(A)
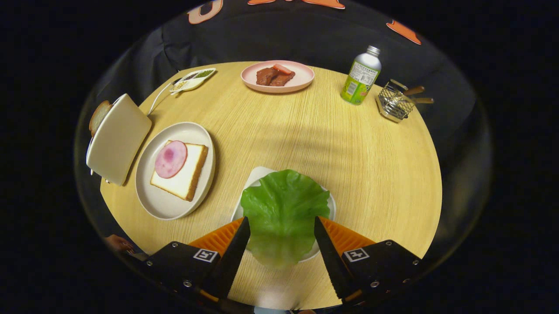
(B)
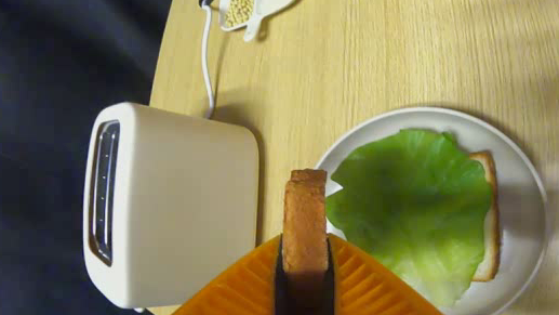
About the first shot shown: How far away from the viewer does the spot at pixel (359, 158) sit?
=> Around 23.7cm.
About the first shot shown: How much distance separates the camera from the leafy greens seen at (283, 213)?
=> Around 15.4cm.
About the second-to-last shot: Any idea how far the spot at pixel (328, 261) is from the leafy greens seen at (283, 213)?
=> Around 8.5cm.
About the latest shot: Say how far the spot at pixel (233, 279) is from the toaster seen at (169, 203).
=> Around 19.5cm.
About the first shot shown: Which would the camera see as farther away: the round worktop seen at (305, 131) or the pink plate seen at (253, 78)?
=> The pink plate.
